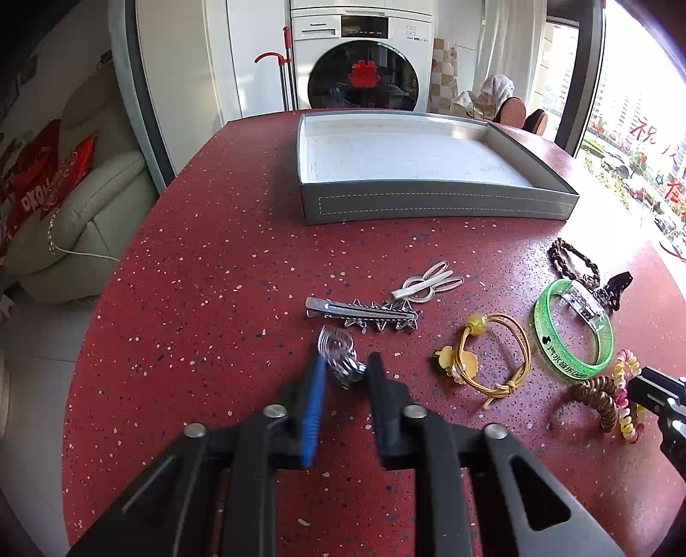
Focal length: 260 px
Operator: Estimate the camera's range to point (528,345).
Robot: 122mm
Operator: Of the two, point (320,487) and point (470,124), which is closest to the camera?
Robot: Point (320,487)
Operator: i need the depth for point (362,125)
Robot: 310mm
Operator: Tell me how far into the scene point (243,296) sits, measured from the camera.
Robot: 158mm
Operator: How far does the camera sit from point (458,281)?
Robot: 163mm
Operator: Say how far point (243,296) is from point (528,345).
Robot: 175mm
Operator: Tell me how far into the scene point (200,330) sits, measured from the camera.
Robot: 144mm
